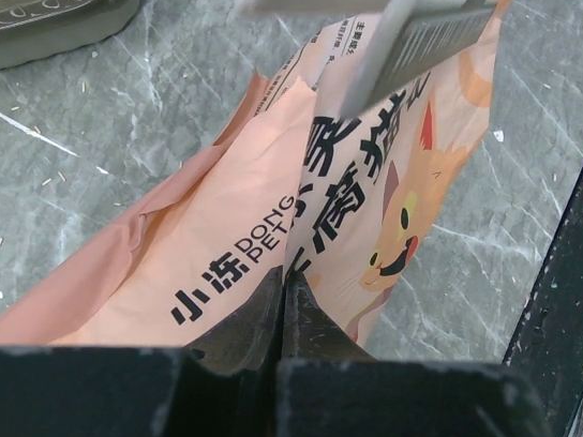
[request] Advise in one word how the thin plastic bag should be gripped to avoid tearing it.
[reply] Gently
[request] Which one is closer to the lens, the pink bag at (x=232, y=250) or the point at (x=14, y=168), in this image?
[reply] pink bag at (x=232, y=250)
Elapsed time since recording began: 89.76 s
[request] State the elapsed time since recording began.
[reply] The elapsed time is 89.76 seconds.
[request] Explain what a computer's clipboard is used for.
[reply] It temporarily holds copied or cut data so that it can be pasted elsewhere.
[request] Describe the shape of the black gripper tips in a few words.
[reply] Tapered, narrowing to a point
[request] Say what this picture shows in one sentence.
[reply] A black gripper is pinching a peach-pink plastic bag printed with Chinese text and a cartoon animal, above a grey marble-patterned surface.
